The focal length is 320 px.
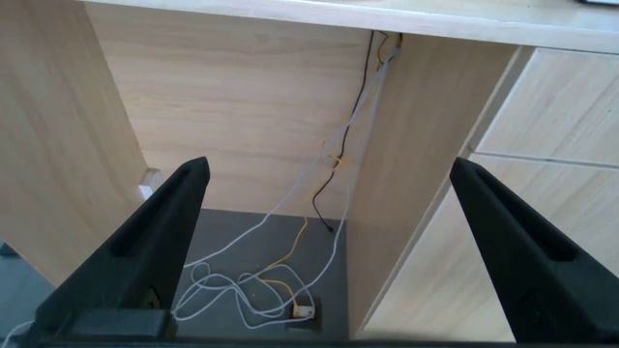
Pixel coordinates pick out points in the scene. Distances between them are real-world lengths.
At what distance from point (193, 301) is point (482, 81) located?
3.465ft

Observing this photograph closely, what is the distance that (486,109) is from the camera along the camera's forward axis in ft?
1.202

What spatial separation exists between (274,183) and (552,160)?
91.3cm

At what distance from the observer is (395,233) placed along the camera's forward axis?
66.0cm

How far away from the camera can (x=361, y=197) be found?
1.031m

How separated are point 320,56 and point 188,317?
898 millimetres

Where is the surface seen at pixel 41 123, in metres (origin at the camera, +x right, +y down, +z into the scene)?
(-0.575, -0.128, 0.702)

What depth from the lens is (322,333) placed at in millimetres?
1064

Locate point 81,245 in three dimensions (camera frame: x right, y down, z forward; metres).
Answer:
(-0.600, 0.164, 0.864)

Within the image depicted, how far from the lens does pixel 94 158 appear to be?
2.861 ft

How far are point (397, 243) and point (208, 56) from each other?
66.9 centimetres

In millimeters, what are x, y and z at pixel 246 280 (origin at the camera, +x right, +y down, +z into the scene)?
(-222, 342, 1143)

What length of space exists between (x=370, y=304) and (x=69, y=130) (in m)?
0.838

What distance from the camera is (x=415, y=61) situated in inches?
24.95

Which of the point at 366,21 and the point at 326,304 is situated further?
the point at 326,304

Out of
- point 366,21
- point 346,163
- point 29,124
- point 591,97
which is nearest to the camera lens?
point 366,21

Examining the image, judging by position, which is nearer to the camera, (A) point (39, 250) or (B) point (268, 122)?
(A) point (39, 250)

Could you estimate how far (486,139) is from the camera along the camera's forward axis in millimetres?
366

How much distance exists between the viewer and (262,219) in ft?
4.236

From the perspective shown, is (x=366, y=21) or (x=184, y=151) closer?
(x=366, y=21)

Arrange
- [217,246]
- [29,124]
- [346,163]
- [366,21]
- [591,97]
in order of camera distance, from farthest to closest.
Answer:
[217,246] > [346,163] > [29,124] > [591,97] > [366,21]

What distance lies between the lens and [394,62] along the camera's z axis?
0.782 metres

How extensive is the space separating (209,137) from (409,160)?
68.7cm
